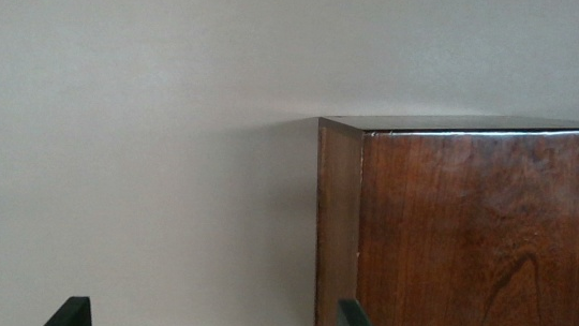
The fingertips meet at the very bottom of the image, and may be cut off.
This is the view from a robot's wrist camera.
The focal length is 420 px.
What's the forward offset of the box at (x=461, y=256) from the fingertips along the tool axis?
0.214 m
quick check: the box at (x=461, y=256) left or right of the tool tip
Right
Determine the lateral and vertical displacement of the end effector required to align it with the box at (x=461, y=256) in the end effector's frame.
Right by 0.215 m and down by 0.043 m
